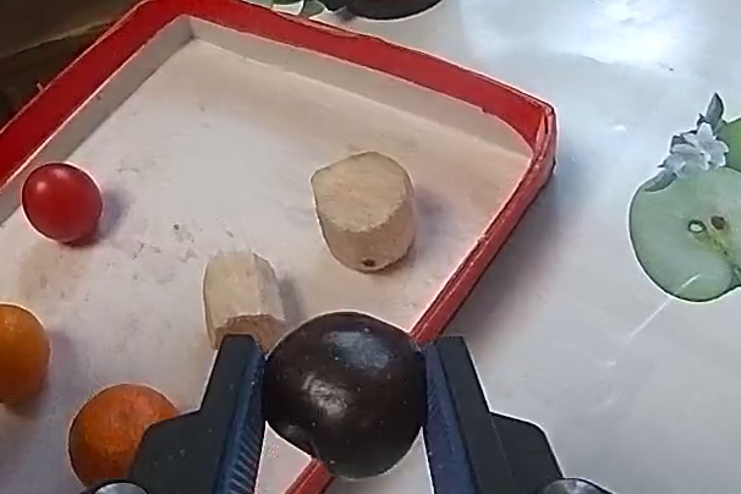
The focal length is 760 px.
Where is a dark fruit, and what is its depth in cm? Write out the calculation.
Position in the image: (341, 379)
Edge pixels: (304, 450), (392, 327)
Span in the image = √((392 - 304)² + (450 - 327)²) = 151 px
Physical span ≈ 2.5 cm
Depth = focal length × physical span / span in the image = 760 × 2.5 / 151 = 12.6 cm
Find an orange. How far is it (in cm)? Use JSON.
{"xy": [104, 440], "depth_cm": 19.6}
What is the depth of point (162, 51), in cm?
35.5
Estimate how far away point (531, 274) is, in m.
0.24
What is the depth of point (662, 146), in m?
0.26
